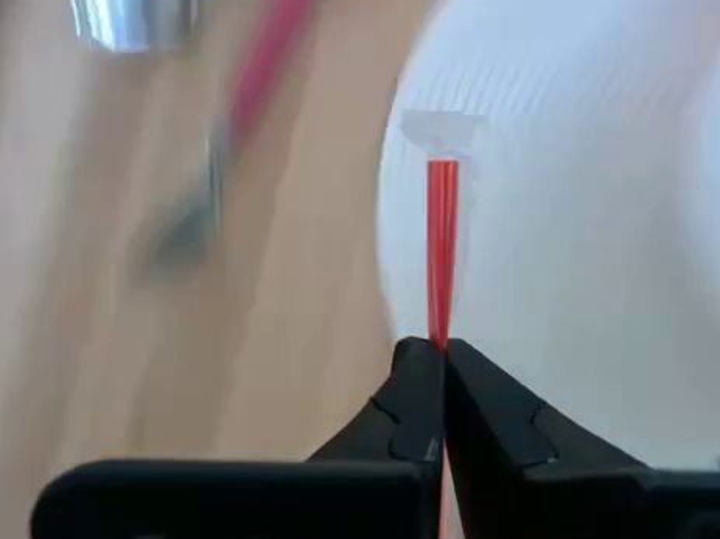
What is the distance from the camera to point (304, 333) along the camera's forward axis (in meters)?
0.237

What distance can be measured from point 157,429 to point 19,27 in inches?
9.90

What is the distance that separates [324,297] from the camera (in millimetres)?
235

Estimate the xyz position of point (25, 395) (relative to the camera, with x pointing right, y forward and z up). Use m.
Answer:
(-0.183, 0.279, -0.069)

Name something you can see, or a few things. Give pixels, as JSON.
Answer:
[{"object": "thin red-handled utensil", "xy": [442, 238]}]

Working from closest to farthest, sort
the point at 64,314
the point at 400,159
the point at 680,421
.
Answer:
the point at 680,421 < the point at 400,159 < the point at 64,314

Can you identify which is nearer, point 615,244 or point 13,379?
point 615,244

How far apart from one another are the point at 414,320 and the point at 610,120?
0.380 ft

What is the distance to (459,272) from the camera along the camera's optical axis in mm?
216

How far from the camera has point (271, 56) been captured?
10.00 inches

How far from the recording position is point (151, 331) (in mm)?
261

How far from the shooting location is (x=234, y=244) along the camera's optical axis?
252 millimetres

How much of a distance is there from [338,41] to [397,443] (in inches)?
8.86

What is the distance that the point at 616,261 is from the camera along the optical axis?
198 mm

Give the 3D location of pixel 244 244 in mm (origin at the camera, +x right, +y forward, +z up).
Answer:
(-56, 250, 12)

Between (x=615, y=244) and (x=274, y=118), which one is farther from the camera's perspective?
(x=274, y=118)

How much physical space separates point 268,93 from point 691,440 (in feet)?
0.787

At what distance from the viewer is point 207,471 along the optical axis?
0.035 m
